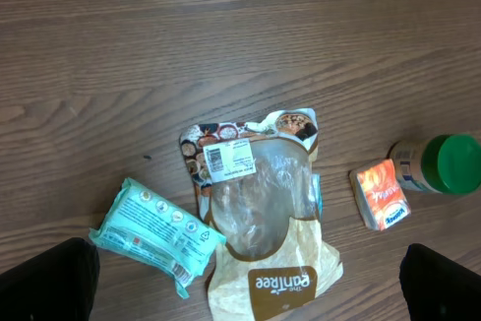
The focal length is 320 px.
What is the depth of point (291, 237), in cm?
32.5
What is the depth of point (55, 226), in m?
0.32
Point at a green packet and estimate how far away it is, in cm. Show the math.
Pixel: (150, 231)
Opposite edges: (110, 209), (205, 267)
Size in pixels = √((205 − 110)² + (267 − 209)²) = 111 px
Actual size ≈ 11.6 cm
Depth = focal length × actual size ÷ size in pixels = 320 × 11.6 ÷ 111 = 33.4 cm
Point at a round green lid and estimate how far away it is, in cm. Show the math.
Pixel: (454, 157)
Opposite edges: (454, 135), (454, 193)
Size in pixels = 193 − 135 = 58 px
Actual size ≈ 6.2 cm
Depth = focal length × actual size ÷ size in pixels = 320 × 6.2 ÷ 58 = 34.2 cm
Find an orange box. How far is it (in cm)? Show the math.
Pixel: (380, 198)
Opposite edges: (368, 164), (390, 225)
Size in pixels = √((390 − 368)² + (225 − 164)²) = 65 px
Actual size ≈ 7.7 cm
Depth = focal length × actual size ÷ size in pixels = 320 × 7.7 ÷ 65 = 37.9 cm
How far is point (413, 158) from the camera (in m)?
0.37
